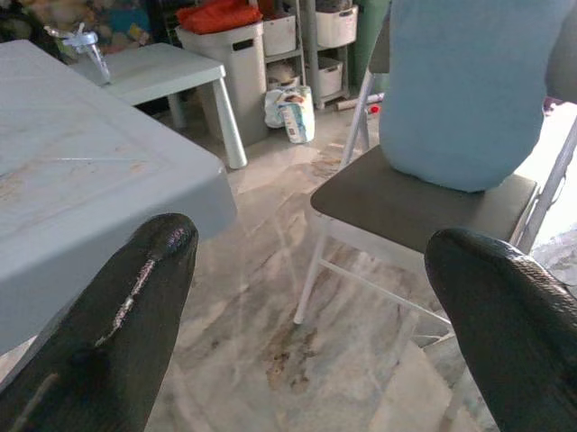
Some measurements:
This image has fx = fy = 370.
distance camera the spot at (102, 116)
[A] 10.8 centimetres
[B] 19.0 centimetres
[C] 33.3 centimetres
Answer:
C
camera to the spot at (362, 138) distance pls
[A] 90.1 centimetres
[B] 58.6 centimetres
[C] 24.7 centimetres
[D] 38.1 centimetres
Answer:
A
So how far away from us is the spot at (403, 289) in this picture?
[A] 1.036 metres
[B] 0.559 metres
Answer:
A
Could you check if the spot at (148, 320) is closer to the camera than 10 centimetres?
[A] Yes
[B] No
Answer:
A
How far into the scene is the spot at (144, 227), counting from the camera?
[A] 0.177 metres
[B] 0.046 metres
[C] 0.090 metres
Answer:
C
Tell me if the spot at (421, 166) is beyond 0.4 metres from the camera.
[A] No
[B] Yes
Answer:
B
